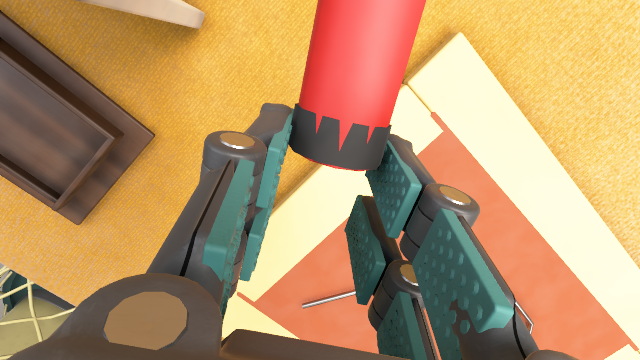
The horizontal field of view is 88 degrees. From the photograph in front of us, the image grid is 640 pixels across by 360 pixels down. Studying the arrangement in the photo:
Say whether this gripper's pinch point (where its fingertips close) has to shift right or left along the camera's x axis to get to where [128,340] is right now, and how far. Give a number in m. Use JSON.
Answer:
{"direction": "left", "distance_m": 0.020}

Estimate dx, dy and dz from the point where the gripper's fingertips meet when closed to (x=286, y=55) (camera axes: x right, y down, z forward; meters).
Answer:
(-0.042, -0.159, 0.280)

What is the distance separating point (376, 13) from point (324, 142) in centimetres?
4.0

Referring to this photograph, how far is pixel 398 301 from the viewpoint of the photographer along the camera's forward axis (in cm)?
9.7

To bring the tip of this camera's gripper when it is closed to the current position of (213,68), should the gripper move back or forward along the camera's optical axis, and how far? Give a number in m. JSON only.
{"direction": "forward", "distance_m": 0.280}

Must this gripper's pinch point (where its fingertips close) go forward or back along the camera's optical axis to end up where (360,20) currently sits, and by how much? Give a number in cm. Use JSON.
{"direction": "back", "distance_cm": 3.4}

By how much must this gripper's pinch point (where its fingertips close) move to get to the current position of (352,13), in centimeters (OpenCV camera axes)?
(0.8, -5.3, -3.4)

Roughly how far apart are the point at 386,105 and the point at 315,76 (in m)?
0.025

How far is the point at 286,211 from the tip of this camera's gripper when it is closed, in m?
0.337

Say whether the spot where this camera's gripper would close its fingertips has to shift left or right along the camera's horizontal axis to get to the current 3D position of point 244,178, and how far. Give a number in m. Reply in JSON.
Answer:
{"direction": "left", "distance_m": 0.017}

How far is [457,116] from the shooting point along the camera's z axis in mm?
428

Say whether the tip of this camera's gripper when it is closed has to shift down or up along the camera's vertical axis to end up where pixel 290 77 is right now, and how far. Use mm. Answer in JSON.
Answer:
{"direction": "up", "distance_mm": 135}

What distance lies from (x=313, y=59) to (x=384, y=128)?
0.106 feet

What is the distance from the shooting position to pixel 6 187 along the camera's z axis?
0.446 meters

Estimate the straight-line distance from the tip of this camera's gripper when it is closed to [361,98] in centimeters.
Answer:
4.2

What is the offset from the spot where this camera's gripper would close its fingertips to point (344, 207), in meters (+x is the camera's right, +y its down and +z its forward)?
(0.033, 0.033, 0.335)

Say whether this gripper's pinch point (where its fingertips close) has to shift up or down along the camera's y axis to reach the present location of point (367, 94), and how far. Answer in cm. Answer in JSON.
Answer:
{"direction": "up", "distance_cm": 3.2}

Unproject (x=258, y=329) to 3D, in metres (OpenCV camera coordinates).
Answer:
(-0.099, 0.240, 0.533)

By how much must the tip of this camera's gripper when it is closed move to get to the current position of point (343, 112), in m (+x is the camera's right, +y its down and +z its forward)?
(0.006, -0.027, -0.025)

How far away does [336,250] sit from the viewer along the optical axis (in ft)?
1.603
